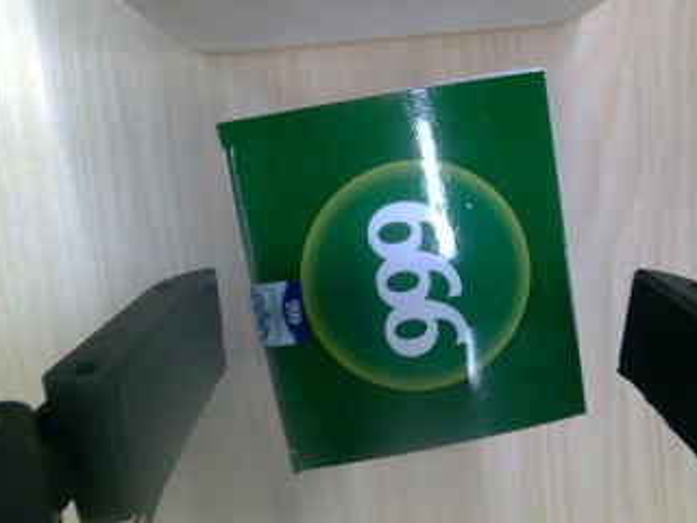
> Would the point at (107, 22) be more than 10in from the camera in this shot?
Nope.
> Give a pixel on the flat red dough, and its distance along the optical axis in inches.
I can't find the flat red dough in this picture.
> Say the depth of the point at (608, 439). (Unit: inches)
7.8in.
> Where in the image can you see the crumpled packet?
The camera can't see the crumpled packet from here.
